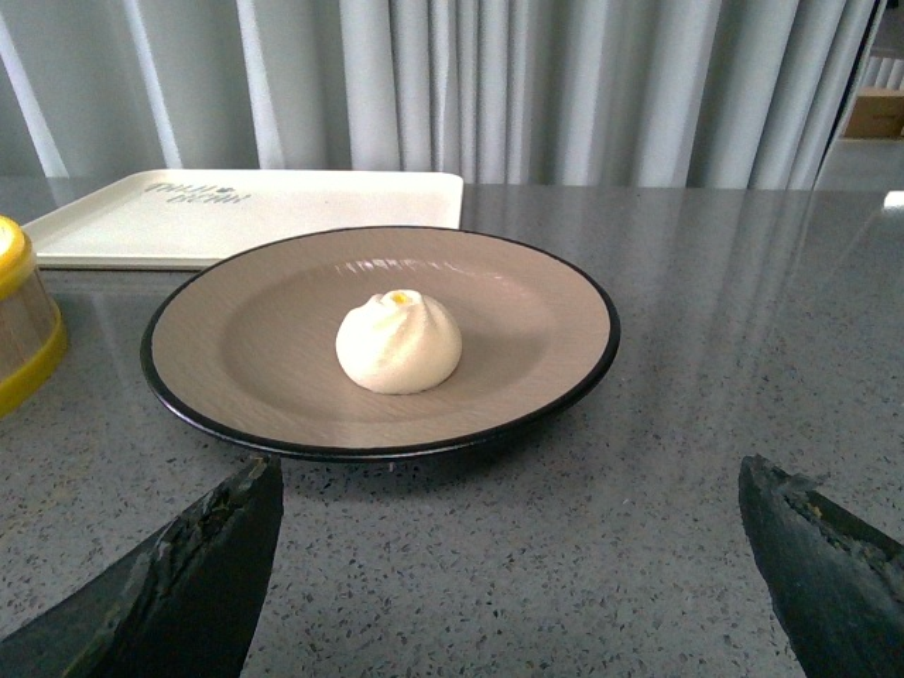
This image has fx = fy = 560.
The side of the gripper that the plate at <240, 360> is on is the left.
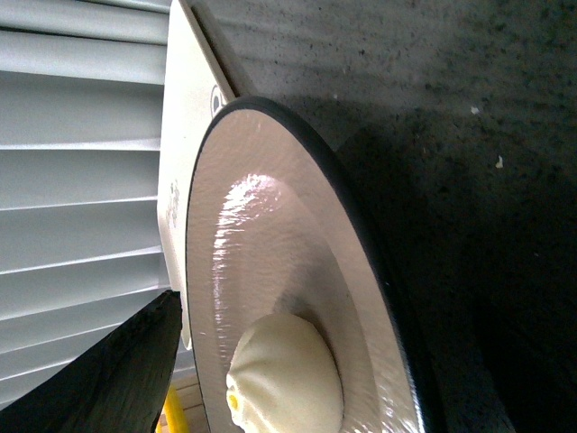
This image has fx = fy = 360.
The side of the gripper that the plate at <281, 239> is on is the left.
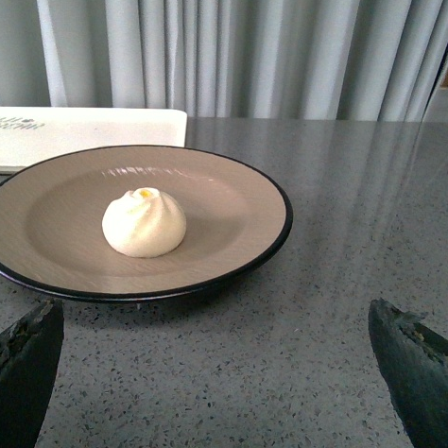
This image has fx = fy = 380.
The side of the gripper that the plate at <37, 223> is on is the left.
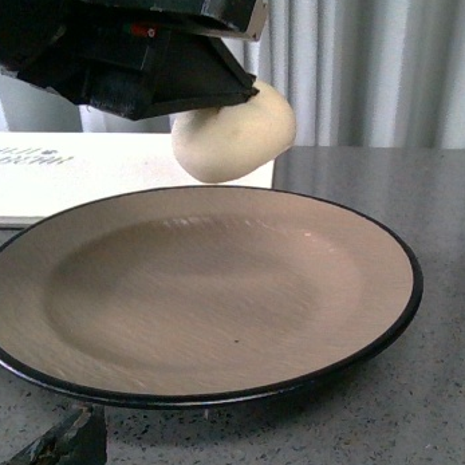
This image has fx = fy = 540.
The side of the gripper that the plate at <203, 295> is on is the left.
